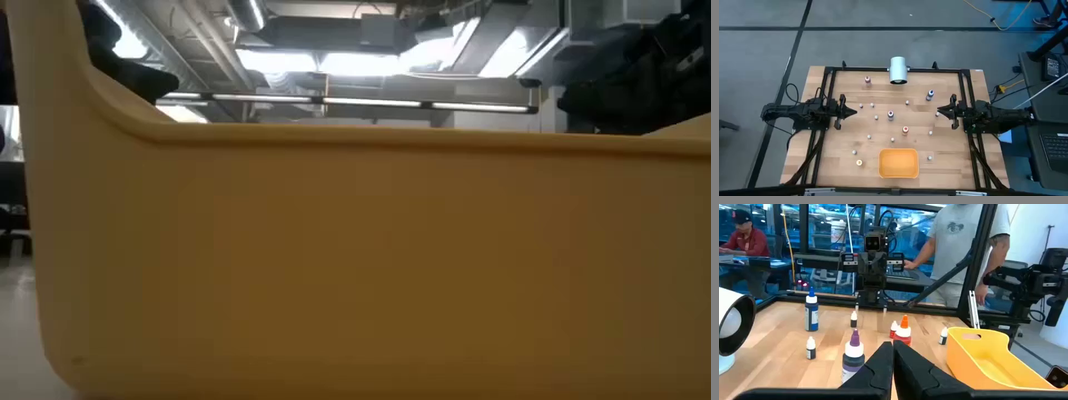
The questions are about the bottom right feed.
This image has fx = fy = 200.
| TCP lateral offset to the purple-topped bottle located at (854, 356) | 42 mm left |
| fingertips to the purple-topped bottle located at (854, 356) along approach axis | 157 mm |
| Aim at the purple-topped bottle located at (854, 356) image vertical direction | down |
